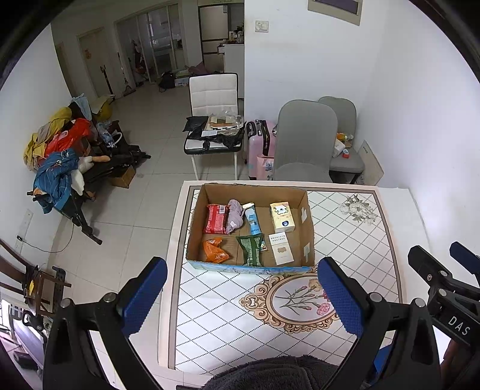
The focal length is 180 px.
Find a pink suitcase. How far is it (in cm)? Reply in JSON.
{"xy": [259, 144], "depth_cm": 125.0}
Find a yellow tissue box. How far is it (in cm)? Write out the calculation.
Position in the image: (282, 217)
Edges: (280, 202), (285, 231)
Apparent size = √((285 − 280)² + (231 − 202)²) = 29 px
True size ≈ 9.7 cm
Depth = focal length × true size ÷ apparent size = 180 × 9.7 ÷ 29 = 60.2 cm
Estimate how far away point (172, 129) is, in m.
2.145
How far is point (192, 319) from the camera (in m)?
0.442
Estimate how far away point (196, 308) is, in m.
0.462
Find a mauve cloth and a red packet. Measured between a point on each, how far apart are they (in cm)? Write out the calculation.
Mauve cloth: at (235, 215), depth ≈ 57.3 cm
Red packet: at (217, 220), depth ≈ 57.4 cm
Offset across the image ≈ 5.9 cm
Depth offset = 57.4 − 57.3 = 0.1 cm
Distance = √(offset across the image² + depth offset²) = √(5.9² + 0.1²) = 5.9 cm
